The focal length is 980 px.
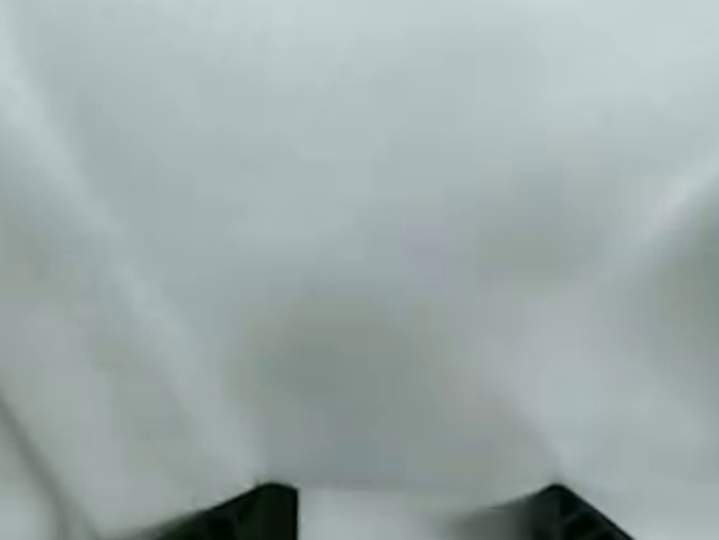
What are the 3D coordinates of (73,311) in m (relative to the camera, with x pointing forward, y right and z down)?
(0.130, -0.038, 0.005)

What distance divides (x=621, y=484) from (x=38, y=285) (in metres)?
0.090

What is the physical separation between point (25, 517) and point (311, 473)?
4.3 centimetres

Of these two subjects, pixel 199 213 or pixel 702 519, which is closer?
pixel 199 213

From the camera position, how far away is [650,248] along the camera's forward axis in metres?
0.134

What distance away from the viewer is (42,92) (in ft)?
0.392

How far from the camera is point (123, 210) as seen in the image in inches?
4.96

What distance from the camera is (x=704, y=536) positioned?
0.509 ft

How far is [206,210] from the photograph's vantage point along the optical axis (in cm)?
12.6

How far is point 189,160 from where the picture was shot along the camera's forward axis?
0.406 feet

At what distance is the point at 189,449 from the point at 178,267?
1.10 inches

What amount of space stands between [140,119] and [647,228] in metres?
0.067

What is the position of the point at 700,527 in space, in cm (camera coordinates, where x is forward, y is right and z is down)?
(15.4, 5.4, 4.1)

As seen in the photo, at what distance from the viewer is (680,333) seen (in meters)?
0.140

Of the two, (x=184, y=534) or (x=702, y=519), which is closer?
(x=184, y=534)

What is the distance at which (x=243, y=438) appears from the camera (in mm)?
141

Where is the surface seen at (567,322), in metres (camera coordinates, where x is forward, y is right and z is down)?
(0.138, 0.029, 0.007)

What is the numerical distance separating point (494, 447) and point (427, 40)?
0.194ft

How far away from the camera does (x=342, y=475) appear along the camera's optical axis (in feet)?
0.478
